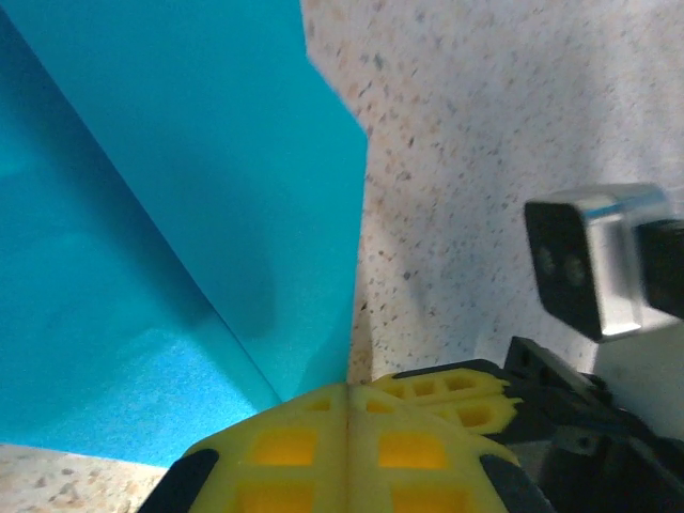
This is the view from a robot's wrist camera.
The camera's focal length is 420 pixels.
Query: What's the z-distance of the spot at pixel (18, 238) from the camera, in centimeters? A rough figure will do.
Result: Roughly 8 cm.
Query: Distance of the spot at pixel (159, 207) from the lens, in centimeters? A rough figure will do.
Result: Roughly 10 cm.
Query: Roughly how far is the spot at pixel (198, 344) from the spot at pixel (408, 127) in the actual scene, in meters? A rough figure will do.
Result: Roughly 0.10 m.
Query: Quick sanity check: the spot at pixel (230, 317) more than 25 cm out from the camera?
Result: No.
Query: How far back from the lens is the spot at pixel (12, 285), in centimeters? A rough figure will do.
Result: Roughly 8 cm.
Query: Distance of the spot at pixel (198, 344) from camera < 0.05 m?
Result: No.
